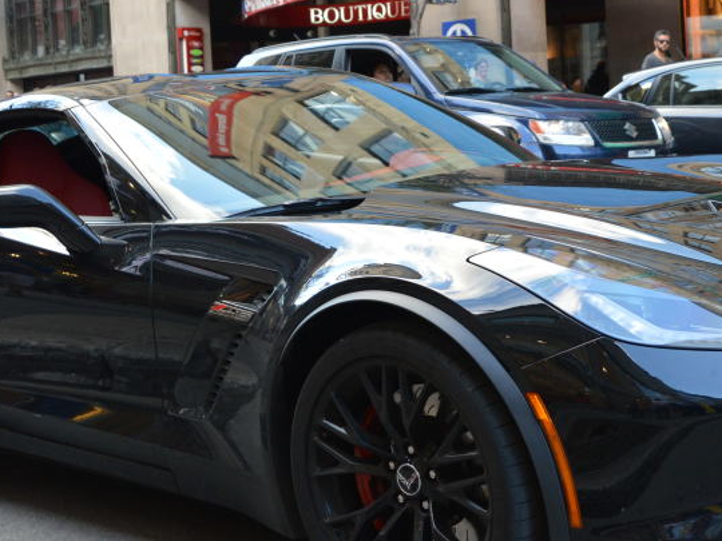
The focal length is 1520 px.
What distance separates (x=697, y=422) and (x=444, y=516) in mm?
677

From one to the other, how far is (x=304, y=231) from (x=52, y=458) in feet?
4.10

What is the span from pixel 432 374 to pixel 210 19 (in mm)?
26353

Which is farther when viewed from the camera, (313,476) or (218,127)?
(218,127)

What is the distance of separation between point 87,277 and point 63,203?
0.43 metres

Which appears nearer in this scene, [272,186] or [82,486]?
[272,186]

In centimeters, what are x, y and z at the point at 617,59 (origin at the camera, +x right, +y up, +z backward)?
(399, 329, -2340)

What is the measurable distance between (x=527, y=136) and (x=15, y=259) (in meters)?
7.80

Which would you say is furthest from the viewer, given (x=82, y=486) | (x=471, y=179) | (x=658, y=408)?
(x=82, y=486)

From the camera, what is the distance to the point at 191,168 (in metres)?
4.44

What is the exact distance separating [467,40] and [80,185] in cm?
930

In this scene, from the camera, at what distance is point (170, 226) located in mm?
4216

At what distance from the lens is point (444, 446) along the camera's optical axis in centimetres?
350

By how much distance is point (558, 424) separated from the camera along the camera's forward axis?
328 centimetres

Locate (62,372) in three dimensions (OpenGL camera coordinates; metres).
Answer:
(-0.87, -0.30, -4.53)

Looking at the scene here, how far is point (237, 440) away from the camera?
3957mm

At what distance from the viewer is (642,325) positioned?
10.7 feet

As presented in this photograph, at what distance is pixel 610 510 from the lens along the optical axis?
3.24m

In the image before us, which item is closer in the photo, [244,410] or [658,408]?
[658,408]

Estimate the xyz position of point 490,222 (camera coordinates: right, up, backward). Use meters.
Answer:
(0.32, 0.12, -3.79)

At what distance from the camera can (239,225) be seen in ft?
13.3

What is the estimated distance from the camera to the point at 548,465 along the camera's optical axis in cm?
330

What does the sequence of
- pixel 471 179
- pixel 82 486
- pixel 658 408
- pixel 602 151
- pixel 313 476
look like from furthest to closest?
1. pixel 602 151
2. pixel 82 486
3. pixel 471 179
4. pixel 313 476
5. pixel 658 408
